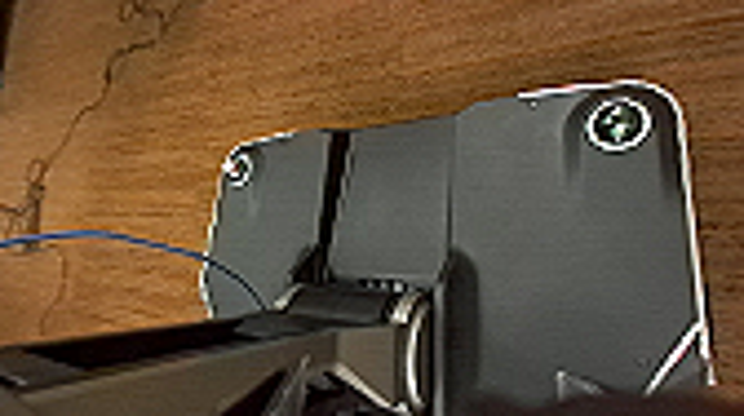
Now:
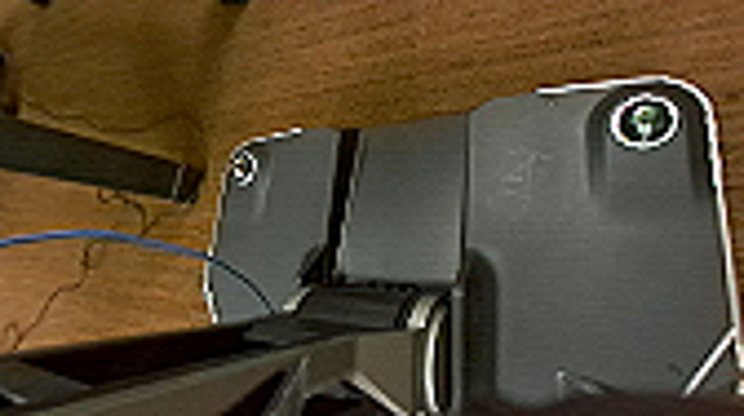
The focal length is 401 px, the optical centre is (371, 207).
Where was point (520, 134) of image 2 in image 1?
[501, 137]
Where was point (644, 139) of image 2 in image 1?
[617, 141]
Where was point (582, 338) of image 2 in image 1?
[558, 332]
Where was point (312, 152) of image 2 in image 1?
[304, 155]
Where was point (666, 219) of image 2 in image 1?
[637, 218]
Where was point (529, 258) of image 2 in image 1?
[508, 256]
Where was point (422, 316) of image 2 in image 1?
[405, 312]
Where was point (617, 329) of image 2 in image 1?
[591, 323]
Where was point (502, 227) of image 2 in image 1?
[484, 227]
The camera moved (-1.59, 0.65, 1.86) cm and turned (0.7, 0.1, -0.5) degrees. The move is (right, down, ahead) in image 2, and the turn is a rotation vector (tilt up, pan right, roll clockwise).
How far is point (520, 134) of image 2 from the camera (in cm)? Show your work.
Same point in image 1: (501, 137)
Lens distortion: small
Corrected for the turn = (501, 137) rotated by (-0.7, -0.1, 0.5) degrees = (501, 143)
Disparity in x = 501 - 520 = -19 px
Pixels from centre = 501 - 371 = 130 px
Depth = (focal length · move right - pixels from centre · move ahead) / disparity = (401 · (-1.59) - 130 · 1.86) / (-19) = (-637.59 - 241.8) / (-19) = -879.39 / (-19) = 46.3 cm
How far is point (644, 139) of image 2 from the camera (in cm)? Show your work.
Same point in image 1: (617, 141)
Lens distortion: small
Corrected for the turn = (617, 141) rotated by (-0.7, -0.1, 0.5) degrees = (616, 148)
Disparity in x = 616 - 644 = -28 px
Pixels from centre = 616 - 371 = 245 px
Depth = (focal length · move right - pixels from centre · move ahead) / disparity = (401 · (-1.59) - 245 · 1.86) / (-28) = (-637.59 - 455.7) / (-28) = -1093.29 / (-28) = 39.0 cm
